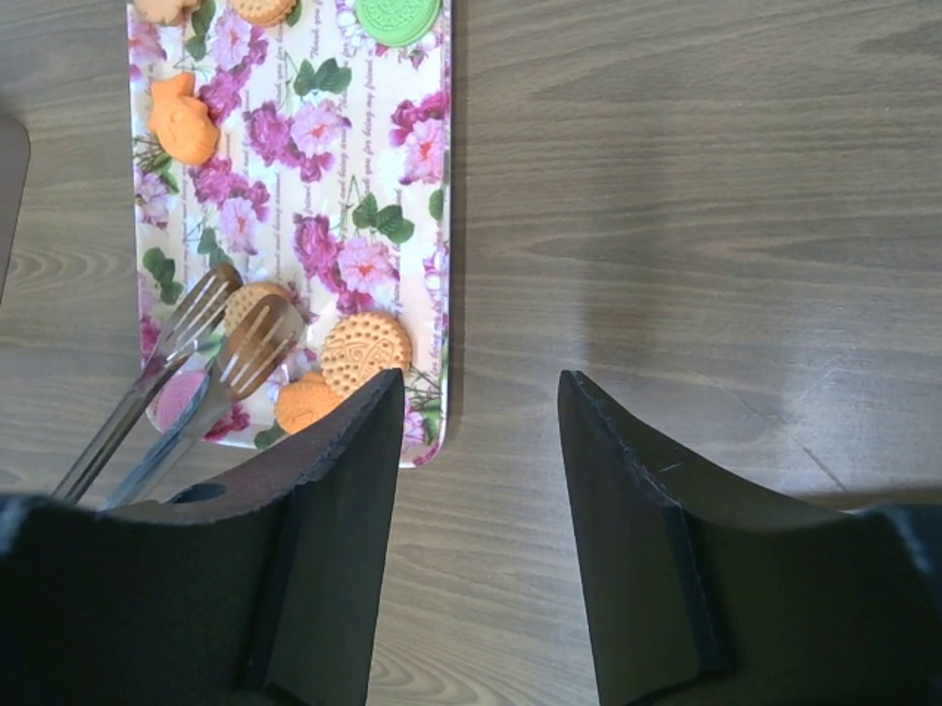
Cropping away the half of the image without the tray at 321,190, which half would be kept, left or right?
A: right
B: left
=> B
Moving the tray at 321,190 which way, left or right, would make it more off-centre in the picture?
A: right
B: left
=> B
